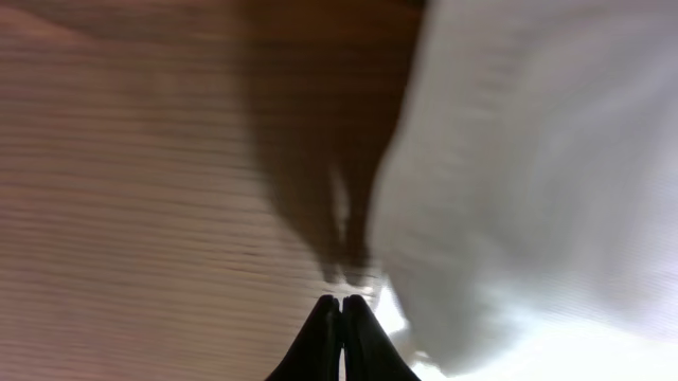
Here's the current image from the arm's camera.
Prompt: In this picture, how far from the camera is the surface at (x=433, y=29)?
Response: Approximately 6.8 cm.

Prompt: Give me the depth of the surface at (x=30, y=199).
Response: Roughly 10.3 cm from the viewpoint.

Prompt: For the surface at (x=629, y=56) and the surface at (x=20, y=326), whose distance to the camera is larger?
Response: The surface at (x=20, y=326).

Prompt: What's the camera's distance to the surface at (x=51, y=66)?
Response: It's about 8.3 cm away.

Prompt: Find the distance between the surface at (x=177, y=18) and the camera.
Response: It's about 7.4 cm away.

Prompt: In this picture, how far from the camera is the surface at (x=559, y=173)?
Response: Close to 7.6 cm.

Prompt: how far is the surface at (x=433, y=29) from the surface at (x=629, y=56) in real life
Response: I'd say 3.7 cm.

